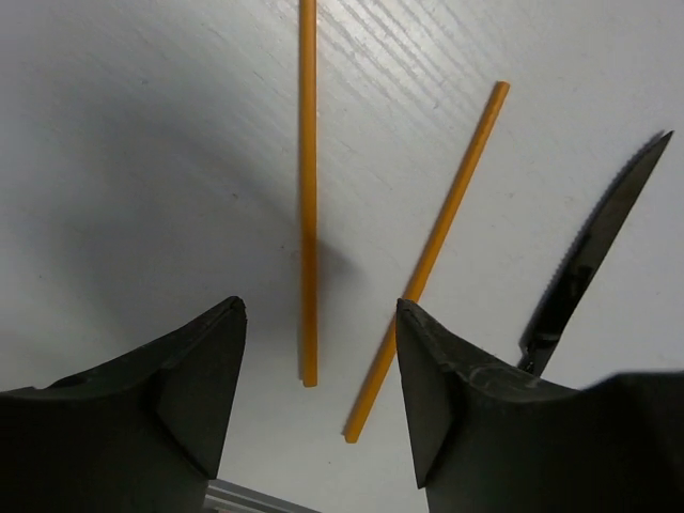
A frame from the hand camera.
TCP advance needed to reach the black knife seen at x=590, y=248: 0.050 m
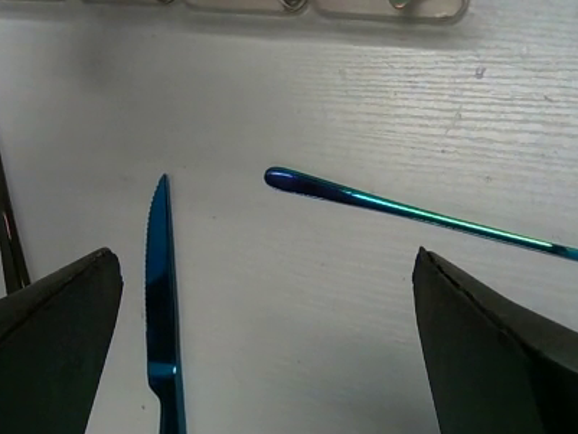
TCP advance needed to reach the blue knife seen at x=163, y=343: 0.054 m
